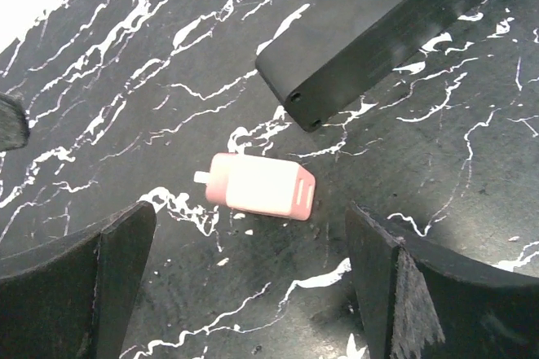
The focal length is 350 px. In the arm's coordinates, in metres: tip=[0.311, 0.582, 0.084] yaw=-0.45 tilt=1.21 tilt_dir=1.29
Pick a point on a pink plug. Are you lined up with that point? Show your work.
Pink plug: at (263, 186)
Going straight down, the gripper lands at: (263, 215)
Gap right in the picture ≈ 0.002 m
Gap up in the picture ≈ 0.013 m
Picture right, in the arm's axes = (cos(yaw), sin(yaw)) = (cos(-0.45), sin(-0.45)) = (0.900, -0.435)
Picture up, in the arm's axes = (-sin(yaw), cos(yaw)) = (0.435, 0.900)
Move = gap right × picture right + gap up × picture up = 0.002 × (0.900, -0.435) + 0.013 × (0.435, 0.900) = (0.007, 0.011) m
Goal = tip + move = (0.311, 0.582) + (0.007, 0.011) = (0.318, 0.593) m
Distance to move = √(0.007² + 0.011²) = 0.013 m
Lined up (within 0.02 m)? 0.013 < 0.02, so yes
